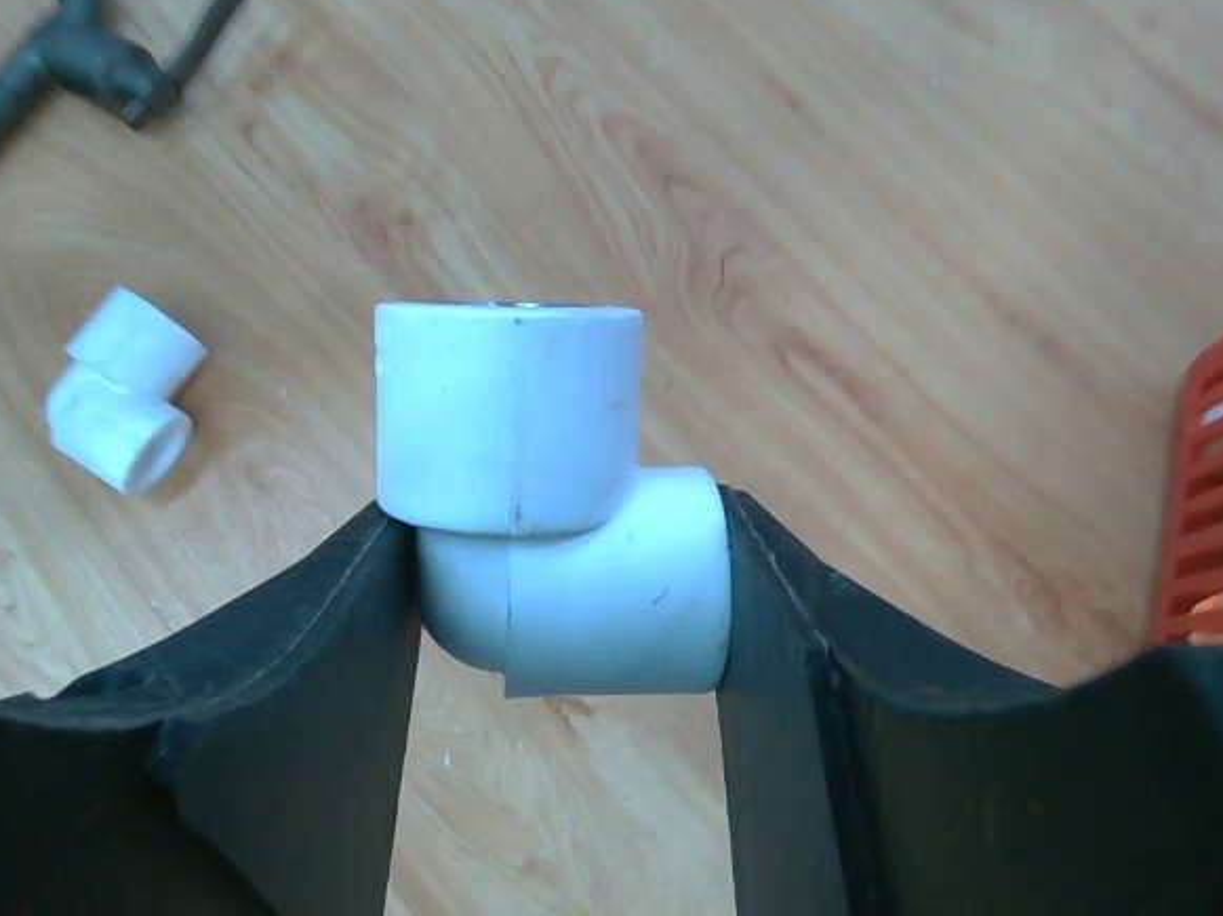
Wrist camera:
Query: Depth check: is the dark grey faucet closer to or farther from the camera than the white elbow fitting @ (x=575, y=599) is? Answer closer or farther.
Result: farther
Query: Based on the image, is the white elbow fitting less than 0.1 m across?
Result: yes
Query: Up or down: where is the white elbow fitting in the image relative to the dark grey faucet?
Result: down
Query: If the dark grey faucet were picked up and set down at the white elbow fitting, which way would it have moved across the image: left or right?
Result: right
